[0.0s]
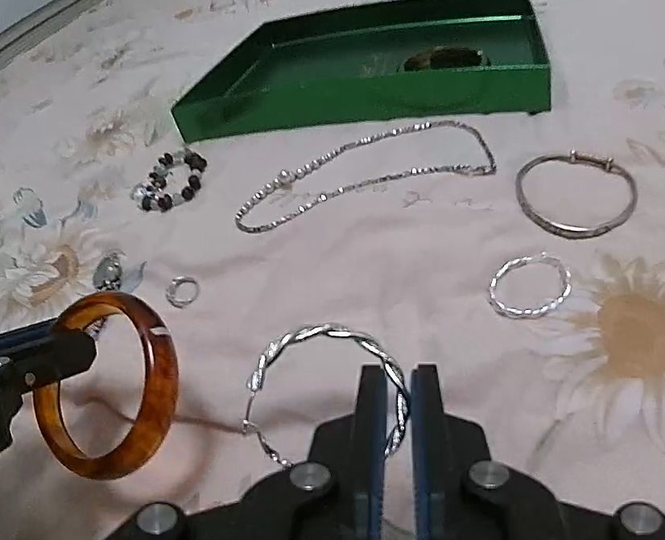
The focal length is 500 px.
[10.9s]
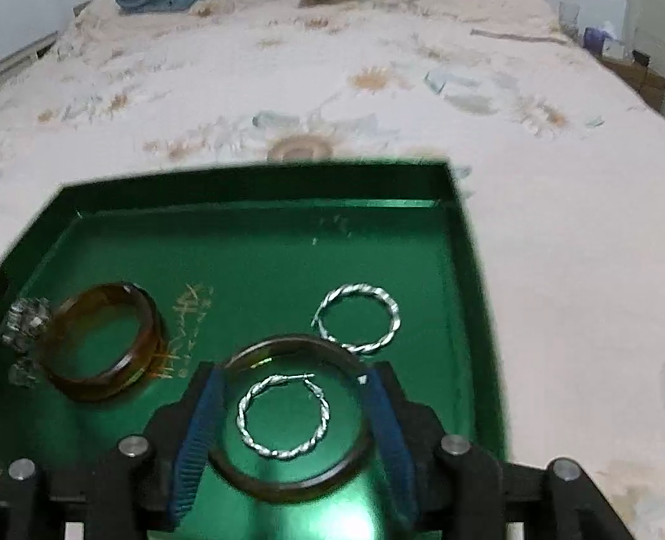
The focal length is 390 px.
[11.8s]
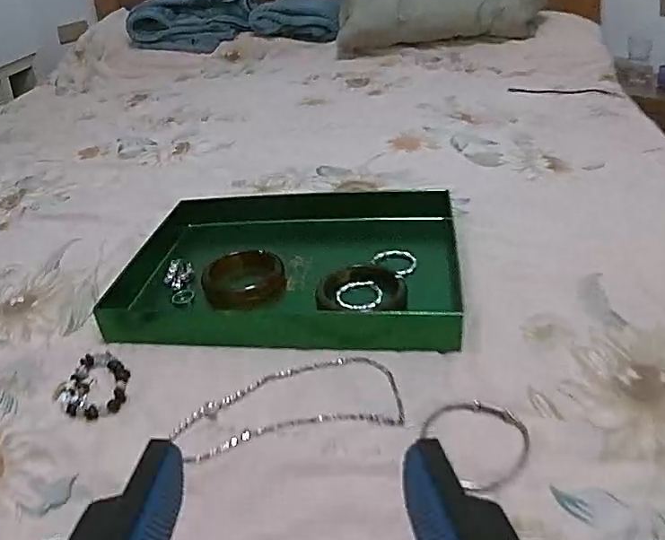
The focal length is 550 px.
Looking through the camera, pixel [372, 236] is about 556 millimetres away.
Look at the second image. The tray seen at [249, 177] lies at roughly 249 millimetres from the camera.
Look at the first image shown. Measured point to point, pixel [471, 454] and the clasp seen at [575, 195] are 205 millimetres apart.
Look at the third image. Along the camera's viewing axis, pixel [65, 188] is 772 millimetres out.
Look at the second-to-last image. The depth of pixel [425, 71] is 446 millimetres.
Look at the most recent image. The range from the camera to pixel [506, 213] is 576 millimetres.
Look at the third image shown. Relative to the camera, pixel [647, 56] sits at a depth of 1465 millimetres.
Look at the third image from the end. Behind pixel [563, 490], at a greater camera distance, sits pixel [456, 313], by 68 millimetres.
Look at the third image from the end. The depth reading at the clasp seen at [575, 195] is 239 millimetres.
